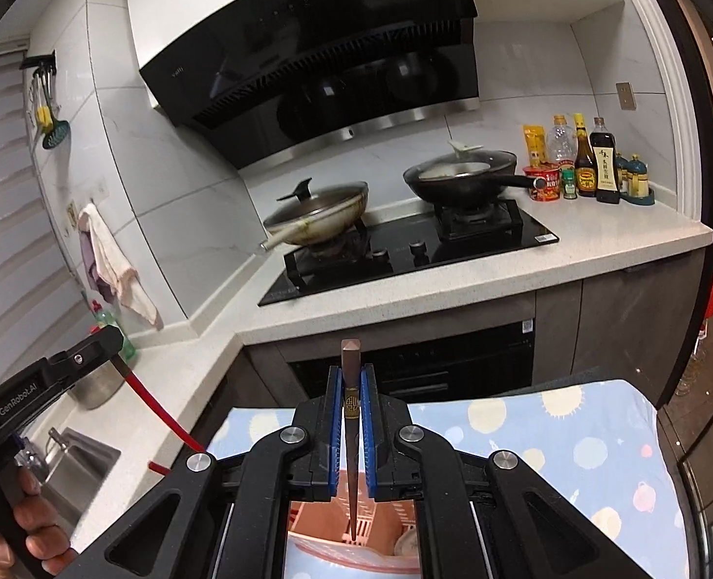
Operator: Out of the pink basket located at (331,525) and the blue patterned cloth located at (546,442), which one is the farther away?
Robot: the blue patterned cloth
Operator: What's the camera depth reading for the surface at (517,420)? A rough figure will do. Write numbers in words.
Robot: thirty-two centimetres
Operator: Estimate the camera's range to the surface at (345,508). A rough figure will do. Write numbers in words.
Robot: twenty-four centimetres
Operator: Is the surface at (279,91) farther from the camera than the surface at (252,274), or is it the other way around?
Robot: the surface at (252,274)
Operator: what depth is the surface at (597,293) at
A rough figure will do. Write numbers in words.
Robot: fifty-one centimetres
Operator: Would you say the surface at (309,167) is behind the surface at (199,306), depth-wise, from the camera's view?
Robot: yes
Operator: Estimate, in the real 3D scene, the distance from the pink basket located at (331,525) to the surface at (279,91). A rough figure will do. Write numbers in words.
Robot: one hundred centimetres
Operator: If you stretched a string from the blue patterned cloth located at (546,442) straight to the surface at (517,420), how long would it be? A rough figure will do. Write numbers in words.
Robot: five centimetres
